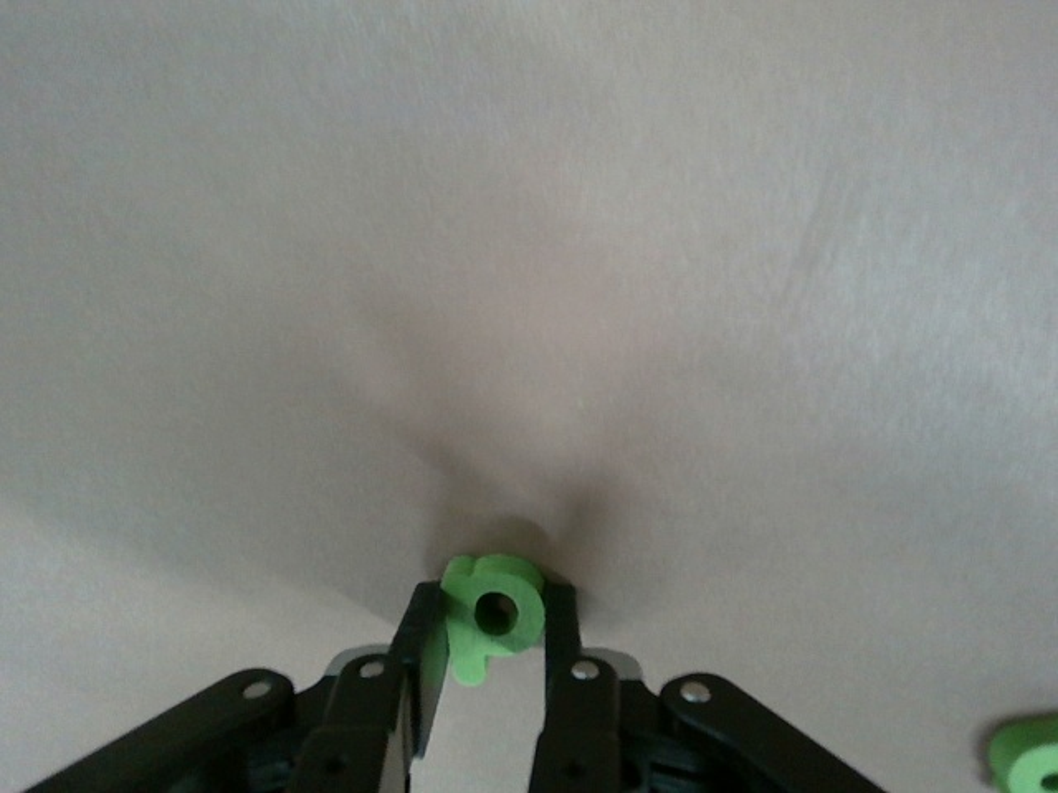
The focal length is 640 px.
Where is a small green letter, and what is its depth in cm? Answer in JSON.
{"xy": [498, 617], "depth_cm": 15.2}
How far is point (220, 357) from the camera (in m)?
0.141
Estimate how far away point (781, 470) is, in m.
0.138
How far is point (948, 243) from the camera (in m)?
0.121
